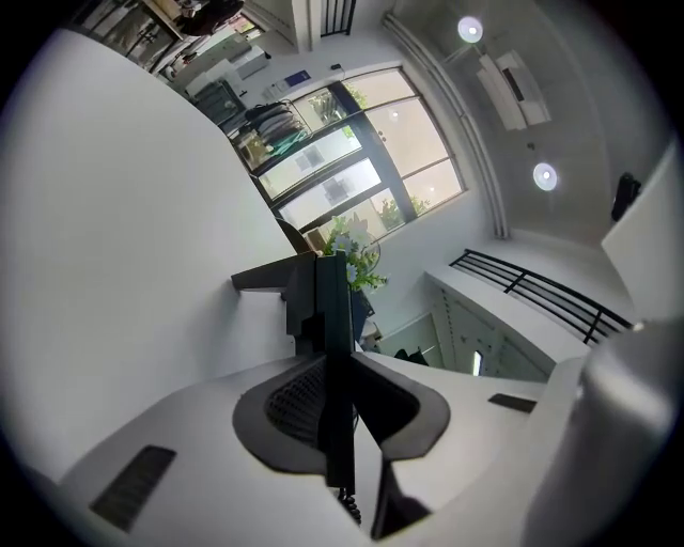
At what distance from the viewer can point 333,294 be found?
0.10 metres

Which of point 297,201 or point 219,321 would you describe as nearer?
point 219,321

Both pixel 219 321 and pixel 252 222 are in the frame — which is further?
pixel 252 222

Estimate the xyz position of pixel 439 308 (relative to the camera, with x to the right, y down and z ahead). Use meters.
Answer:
(2.661, 0.905, 3.807)

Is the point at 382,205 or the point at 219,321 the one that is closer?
the point at 219,321

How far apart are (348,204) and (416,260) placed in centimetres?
189.2

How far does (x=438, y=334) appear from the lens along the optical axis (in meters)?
4.08

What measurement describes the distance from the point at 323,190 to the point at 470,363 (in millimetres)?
5807

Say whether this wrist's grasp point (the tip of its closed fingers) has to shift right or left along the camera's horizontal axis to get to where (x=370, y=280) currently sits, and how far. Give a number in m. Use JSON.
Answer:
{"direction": "right", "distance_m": 0.054}

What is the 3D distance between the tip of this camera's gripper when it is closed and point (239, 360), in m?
0.10

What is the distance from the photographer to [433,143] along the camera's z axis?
2864 mm

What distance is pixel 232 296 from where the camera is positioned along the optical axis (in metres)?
0.16

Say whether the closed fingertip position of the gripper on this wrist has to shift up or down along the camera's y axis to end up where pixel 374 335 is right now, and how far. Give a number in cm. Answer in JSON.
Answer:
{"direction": "down", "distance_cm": 141.6}

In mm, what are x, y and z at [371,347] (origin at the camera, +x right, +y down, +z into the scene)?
(716, 1616, 3314)

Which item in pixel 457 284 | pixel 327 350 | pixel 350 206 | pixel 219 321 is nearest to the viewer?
pixel 327 350

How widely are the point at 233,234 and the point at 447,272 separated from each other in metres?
3.65

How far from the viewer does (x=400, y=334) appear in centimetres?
396.0

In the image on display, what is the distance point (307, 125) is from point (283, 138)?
30.95 inches

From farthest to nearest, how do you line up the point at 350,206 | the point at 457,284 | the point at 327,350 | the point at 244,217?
the point at 350,206, the point at 457,284, the point at 244,217, the point at 327,350

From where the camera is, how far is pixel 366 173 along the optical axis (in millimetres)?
3013

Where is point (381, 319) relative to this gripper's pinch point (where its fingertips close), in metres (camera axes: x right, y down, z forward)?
(1.012, 1.057, 3.629)

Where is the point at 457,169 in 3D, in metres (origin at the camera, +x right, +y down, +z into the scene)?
(2.945, -2.588, 3.045)

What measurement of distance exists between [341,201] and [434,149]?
2634 millimetres

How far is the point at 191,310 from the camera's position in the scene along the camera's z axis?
0.11 meters

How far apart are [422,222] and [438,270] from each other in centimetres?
109.3

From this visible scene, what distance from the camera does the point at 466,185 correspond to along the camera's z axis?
311.4cm

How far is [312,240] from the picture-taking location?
112.86 inches
